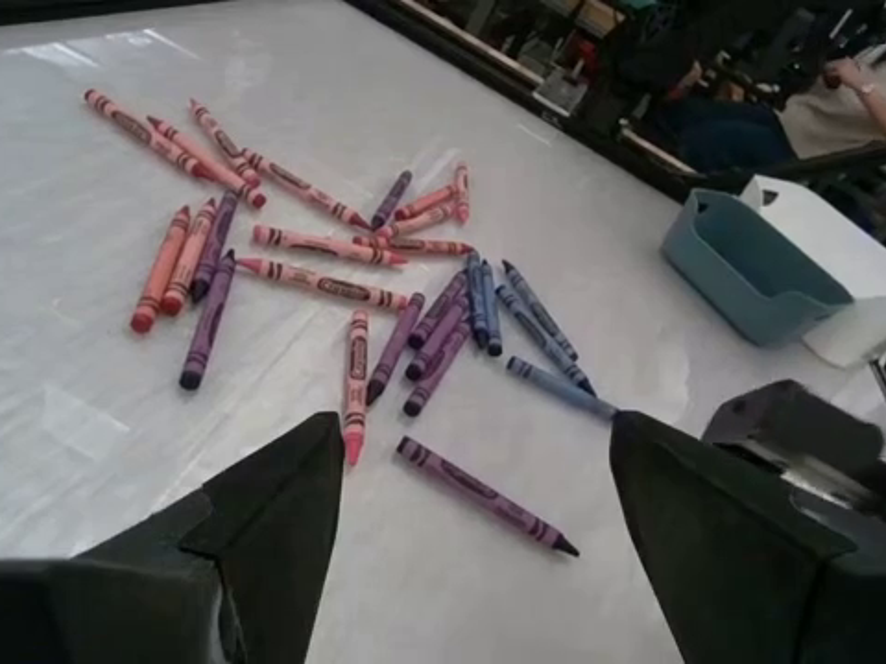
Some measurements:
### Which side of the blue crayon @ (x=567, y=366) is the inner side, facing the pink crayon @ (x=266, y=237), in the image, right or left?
left

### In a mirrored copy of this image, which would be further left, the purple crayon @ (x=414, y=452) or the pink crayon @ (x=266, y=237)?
the purple crayon

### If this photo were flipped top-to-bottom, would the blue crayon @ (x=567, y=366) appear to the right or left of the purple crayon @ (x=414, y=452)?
right

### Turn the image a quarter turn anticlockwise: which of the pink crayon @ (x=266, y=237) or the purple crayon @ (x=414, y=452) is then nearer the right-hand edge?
the purple crayon

